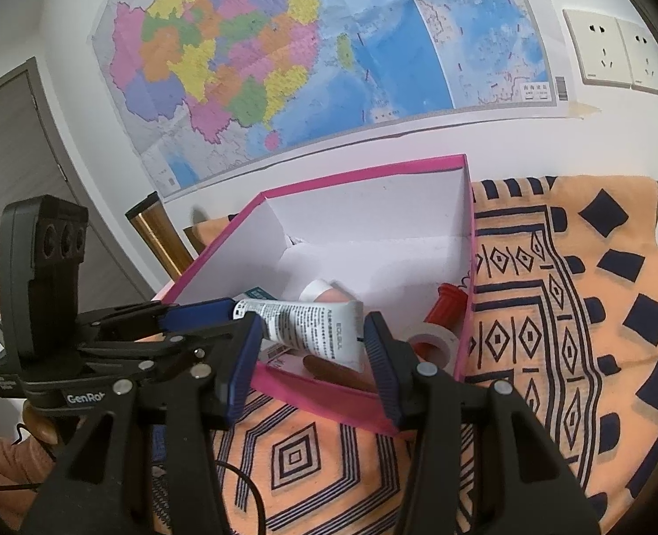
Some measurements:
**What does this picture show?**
A black gripper reaches toward an open box of small items on an orange patterned cloth, with a colorful map on the wall behind.

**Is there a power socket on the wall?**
Yes, at the upper right.

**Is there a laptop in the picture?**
No, there is no laptop in view.

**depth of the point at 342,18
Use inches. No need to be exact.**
approximately 9 inches

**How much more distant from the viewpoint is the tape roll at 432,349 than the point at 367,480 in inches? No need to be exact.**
approximately 2 inches

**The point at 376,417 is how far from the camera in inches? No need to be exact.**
approximately 6 inches

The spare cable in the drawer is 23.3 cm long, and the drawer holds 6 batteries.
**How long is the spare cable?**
The spare cable is 23.3 cm long.

